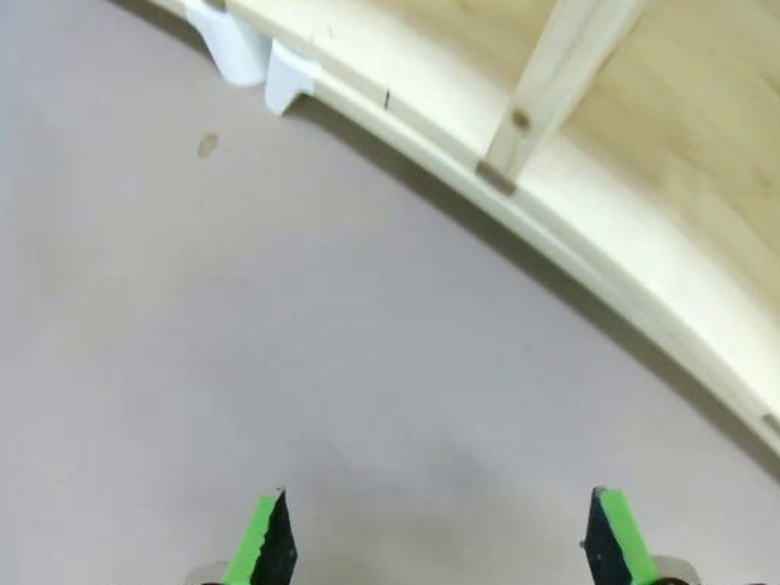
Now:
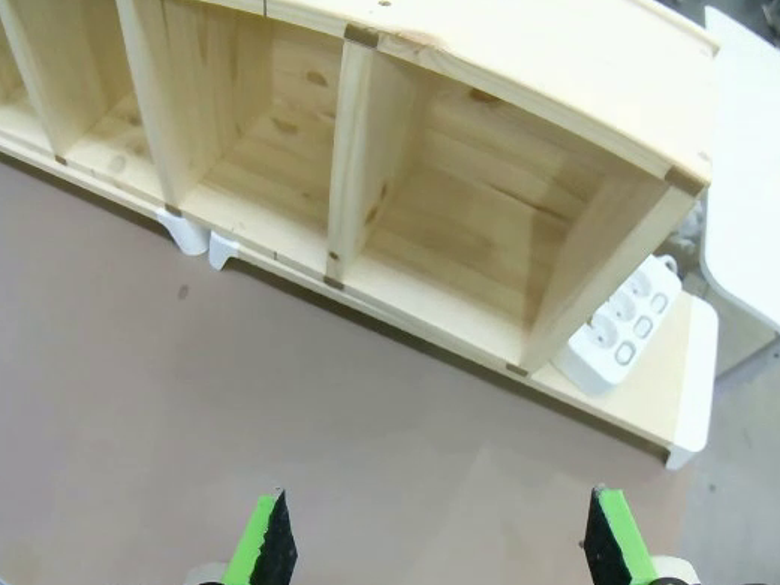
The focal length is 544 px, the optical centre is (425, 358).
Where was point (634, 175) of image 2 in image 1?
out of view
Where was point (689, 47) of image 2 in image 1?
out of view
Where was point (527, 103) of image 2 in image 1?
out of view
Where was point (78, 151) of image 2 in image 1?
out of view
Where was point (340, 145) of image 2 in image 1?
out of view
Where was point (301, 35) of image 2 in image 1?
out of view
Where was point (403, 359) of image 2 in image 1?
[578, 342]
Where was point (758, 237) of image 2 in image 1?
out of view
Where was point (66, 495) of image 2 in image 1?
out of view
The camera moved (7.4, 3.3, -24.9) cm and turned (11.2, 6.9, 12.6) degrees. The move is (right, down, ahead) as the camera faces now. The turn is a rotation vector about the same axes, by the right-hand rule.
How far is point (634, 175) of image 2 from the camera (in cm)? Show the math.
In image 1: out of view, so can't triangulate
Estimated depth ≈ 35.1 cm
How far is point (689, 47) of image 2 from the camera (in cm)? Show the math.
In image 1: out of view, so can't triangulate
Estimated depth ≈ 31.8 cm
